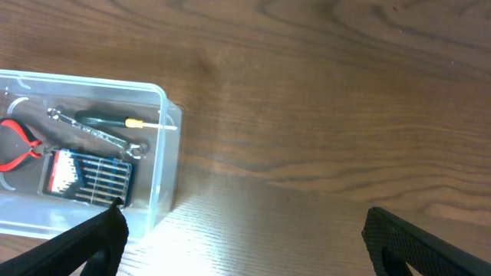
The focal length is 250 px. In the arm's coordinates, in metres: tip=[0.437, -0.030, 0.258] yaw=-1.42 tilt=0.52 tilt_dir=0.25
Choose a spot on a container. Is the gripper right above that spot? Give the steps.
Container: pixel (38, 215)
Spot straight below the gripper: (254, 176)
Error right in the image ≈ -0.314 m
Error up in the image ≈ -0.059 m
Image right, in the arm's axes = (cos(yaw), sin(yaw)) = (cos(-1.42), sin(-1.42)) = (0.150, -0.989)
Image up, in the arm's axes = (-sin(yaw), cos(yaw)) = (0.989, 0.150)
Move = error right × image right + error up × image up = -0.314 × (0.150, -0.989) + (-0.059) × (0.989, 0.150) = (-0.105, 0.302) m
Goal = tip + move = (0.437, -0.030) + (-0.105, 0.302) = (0.332, 0.272) m
Distance to move = √((-0.105)² + 0.302²) = 0.320 m
Lined up (within 0.02 m)? 0.320 ≥ 0.02, so no
